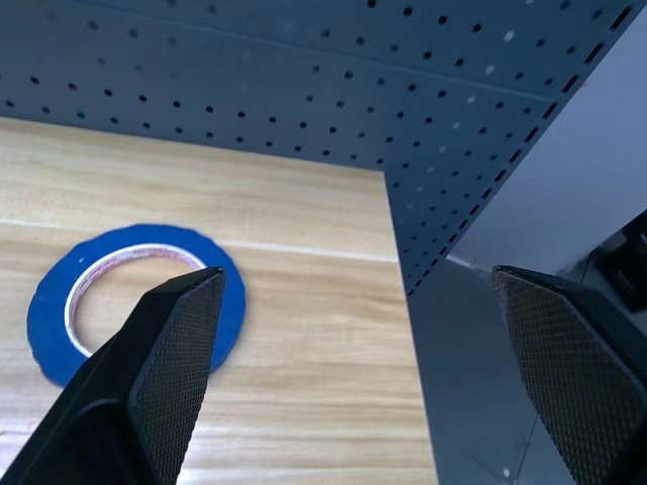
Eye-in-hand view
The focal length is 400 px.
What is the distance between the camera and the spot at pixel (370, 230) (centimeters)? Answer: 31.9
Where in the image can you see the blue tape? Answer: (141, 234)
How distant is the spot at pixel (470, 199) from the spot at pixel (556, 76) (centimeters)? Answer: 15.3
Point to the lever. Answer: Not in view
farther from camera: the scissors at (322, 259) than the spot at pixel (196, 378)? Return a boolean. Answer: No scissors in view
